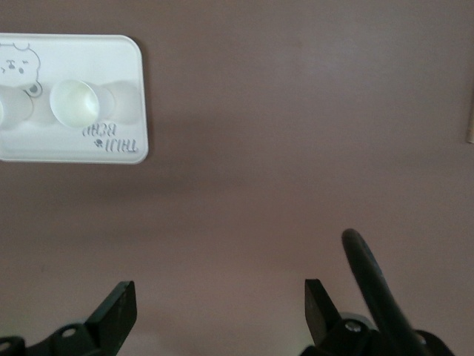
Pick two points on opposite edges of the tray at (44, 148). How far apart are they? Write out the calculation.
Real size ≈ 22.6 cm
Opposite edges: (73, 162), (75, 34)
Size in the image = √((75 - 73)² + (162 - 34)²) = 128 px
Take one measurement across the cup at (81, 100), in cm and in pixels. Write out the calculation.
Real size ≈ 7.8 cm
Opposite edges: (79, 128), (84, 81)
Size in the image = √((84 - 79)² + (128 - 81)²) = 47 px
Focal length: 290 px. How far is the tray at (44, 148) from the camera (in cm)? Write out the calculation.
Depth = focal length · real size / size in the image = 290 · 22.6 / 128 = 51.2 cm
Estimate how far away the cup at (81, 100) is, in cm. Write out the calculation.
Depth = focal length · real size / size in the image = 290 · 7.8 / 47 = 48.1 cm
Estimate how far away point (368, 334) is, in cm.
9.9
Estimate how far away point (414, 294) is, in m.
0.608
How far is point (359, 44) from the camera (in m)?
0.472
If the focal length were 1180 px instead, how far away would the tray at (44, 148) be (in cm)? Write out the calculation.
Depth = focal length · real size / size in the image = 1180 · 22.6 / 128 = 208.3 cm
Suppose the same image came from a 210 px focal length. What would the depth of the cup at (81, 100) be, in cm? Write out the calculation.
Depth = focal length · real size / size in the image = 210 · 7.8 / 47 = 34.9 cm
